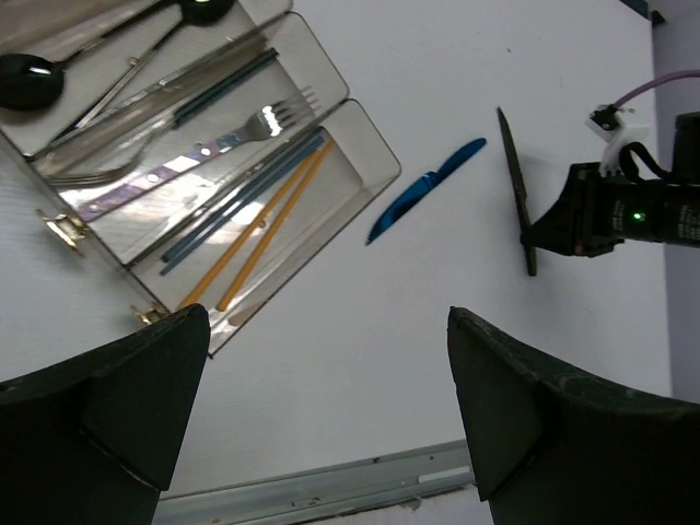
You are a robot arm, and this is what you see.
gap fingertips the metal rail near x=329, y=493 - 307 millimetres
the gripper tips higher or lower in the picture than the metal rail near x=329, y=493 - higher
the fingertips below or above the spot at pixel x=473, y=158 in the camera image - below
